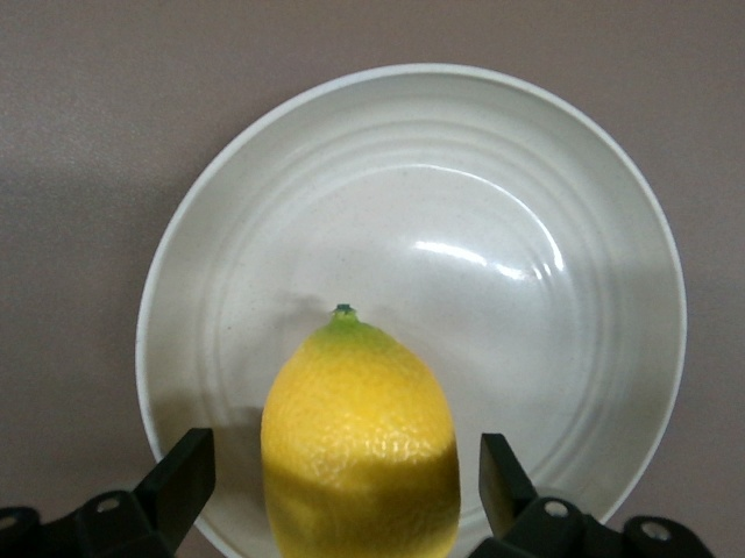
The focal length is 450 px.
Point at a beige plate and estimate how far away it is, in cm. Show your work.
Location: (582, 233)
Edges: (140, 310), (685, 310)
Span in the image = 685 - 140 = 545 px
Real span ≈ 19.1 cm
Depth = focal length · real span / span in the image = 450 · 19.1 / 545 = 15.8 cm
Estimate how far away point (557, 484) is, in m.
0.185
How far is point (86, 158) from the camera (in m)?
0.153
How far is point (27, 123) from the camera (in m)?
0.149
